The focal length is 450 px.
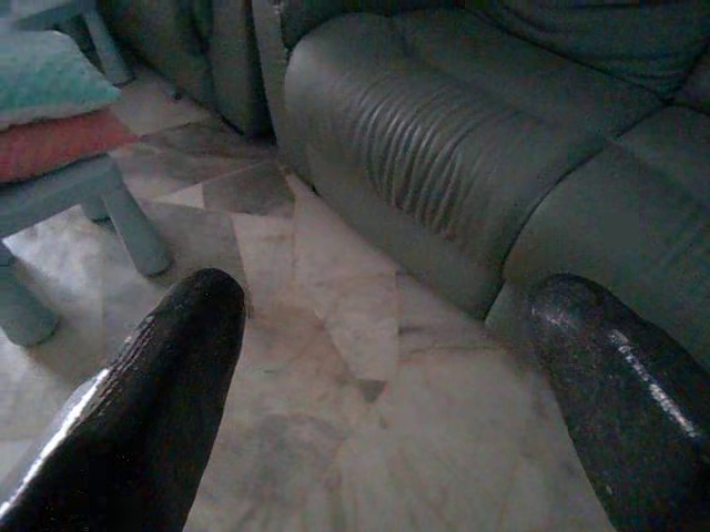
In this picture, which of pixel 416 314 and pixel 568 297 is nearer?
pixel 568 297

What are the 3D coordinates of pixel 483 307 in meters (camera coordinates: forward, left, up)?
(0.879, -0.242, -0.079)

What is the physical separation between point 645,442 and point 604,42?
42.65 inches

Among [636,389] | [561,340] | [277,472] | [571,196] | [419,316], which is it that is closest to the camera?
[636,389]

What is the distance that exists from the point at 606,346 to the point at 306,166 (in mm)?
1092

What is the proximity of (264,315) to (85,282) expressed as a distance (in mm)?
433

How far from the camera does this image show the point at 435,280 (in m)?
0.95

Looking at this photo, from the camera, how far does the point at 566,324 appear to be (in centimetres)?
8.8

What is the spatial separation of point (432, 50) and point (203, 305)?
0.93 m

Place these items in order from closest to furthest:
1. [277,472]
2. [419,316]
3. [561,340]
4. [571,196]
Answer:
[561,340] < [571,196] < [277,472] < [419,316]

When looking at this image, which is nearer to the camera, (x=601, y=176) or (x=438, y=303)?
(x=601, y=176)

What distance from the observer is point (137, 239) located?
0.98m

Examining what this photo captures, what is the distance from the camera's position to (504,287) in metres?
0.79

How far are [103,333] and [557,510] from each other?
94.4cm

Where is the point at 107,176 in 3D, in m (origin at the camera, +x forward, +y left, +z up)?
(0.859, 0.478, 0.172)

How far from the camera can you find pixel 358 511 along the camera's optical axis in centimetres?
75.8

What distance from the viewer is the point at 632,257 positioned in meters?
0.57

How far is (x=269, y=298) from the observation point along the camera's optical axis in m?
1.02

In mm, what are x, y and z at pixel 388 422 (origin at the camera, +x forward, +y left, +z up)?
(854, -58, -294)

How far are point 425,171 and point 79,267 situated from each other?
85.5cm

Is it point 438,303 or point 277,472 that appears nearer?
point 277,472

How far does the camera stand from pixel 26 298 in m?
0.89

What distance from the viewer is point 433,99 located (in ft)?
2.43
